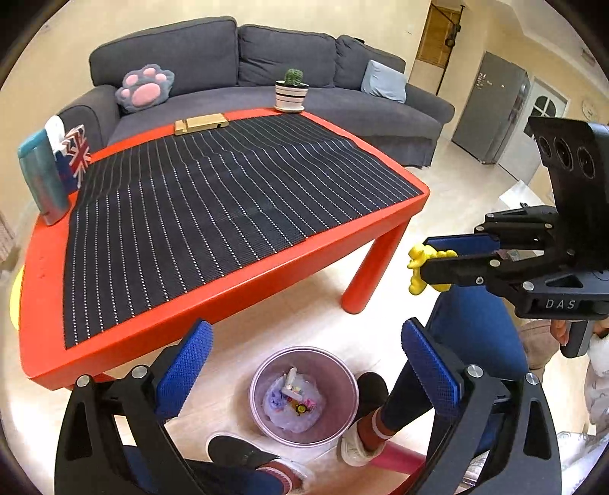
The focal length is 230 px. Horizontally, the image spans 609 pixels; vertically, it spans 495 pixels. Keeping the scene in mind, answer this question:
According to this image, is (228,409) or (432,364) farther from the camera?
(228,409)

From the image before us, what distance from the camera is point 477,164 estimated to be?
2306 millimetres

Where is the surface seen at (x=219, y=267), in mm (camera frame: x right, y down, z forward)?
(-87, 9, 220)

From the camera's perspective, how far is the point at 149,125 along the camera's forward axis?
0.549 metres

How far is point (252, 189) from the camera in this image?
1.018 feet

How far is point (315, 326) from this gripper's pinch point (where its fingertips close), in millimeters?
592

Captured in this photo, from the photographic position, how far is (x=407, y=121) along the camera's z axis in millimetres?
1160

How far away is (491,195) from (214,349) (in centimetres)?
255.8

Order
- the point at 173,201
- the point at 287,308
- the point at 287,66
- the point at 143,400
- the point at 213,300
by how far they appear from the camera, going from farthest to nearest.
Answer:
the point at 287,66 → the point at 287,308 → the point at 173,201 → the point at 213,300 → the point at 143,400

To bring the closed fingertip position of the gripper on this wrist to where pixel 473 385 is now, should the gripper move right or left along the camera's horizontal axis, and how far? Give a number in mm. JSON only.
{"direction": "right", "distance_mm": 56}

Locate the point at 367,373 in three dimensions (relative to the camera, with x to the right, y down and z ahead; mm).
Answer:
(171, 324, 587)

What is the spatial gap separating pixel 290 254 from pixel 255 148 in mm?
256

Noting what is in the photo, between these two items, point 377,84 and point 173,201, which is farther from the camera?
point 377,84

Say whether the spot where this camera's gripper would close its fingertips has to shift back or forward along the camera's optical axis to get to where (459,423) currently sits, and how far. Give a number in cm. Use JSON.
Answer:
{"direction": "back", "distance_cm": 8.7}

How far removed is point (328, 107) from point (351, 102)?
0.658 feet

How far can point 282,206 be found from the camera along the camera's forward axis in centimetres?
29.5

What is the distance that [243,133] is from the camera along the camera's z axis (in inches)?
17.37

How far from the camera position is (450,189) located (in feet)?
4.964

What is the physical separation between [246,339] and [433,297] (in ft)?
2.353

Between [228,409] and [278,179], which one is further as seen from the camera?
[228,409]

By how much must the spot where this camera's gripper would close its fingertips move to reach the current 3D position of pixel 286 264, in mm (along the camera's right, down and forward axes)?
(-21, -28, 109)

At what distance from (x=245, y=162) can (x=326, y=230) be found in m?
0.192

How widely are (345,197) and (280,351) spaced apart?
0.309 metres

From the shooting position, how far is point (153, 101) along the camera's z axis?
0.680 m

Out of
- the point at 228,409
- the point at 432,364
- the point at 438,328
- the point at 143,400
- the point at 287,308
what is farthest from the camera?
the point at 287,308

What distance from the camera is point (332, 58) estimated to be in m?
1.087

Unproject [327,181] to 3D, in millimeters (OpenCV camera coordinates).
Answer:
(33, -120, 353)
